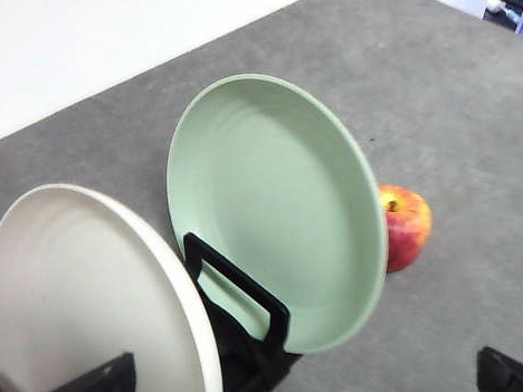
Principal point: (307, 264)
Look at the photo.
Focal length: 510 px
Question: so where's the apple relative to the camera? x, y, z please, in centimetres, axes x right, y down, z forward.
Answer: [8.5, -3.5, 43.6]

